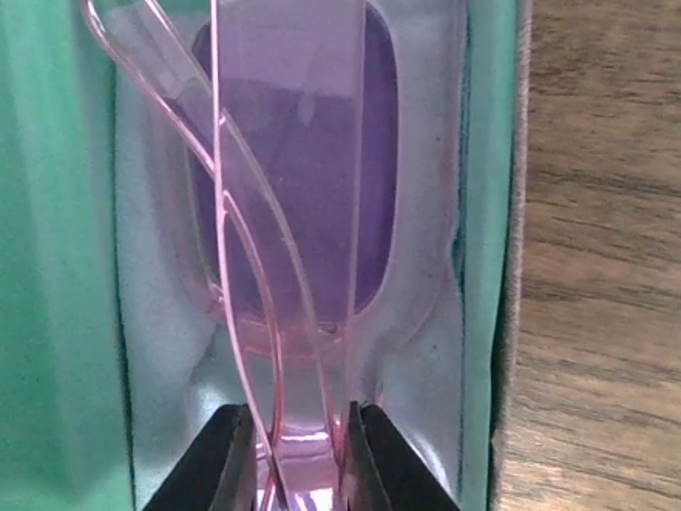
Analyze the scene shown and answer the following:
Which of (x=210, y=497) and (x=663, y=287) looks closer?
(x=210, y=497)

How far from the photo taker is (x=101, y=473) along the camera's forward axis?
0.358ft

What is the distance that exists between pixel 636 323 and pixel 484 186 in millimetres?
33

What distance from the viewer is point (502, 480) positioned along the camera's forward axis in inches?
4.33

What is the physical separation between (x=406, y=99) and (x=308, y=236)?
26 millimetres

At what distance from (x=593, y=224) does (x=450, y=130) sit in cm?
2.7

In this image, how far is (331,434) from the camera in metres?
0.10

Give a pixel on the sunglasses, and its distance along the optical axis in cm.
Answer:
[292,161], 9.2 cm

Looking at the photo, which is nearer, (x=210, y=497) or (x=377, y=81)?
(x=210, y=497)

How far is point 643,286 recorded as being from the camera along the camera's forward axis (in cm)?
9.8

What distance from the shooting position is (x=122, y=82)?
0.297 ft

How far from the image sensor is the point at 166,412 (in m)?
0.10

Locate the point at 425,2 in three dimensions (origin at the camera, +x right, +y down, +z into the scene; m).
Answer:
(0.012, -0.037, 0.088)

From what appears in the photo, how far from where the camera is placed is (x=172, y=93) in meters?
0.09

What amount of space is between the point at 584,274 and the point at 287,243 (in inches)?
1.85

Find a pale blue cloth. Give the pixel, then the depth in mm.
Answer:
(156, 363), 101 mm

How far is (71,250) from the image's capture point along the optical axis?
0.10 metres

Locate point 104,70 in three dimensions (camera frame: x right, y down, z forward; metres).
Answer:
(-0.037, -0.029, 0.091)
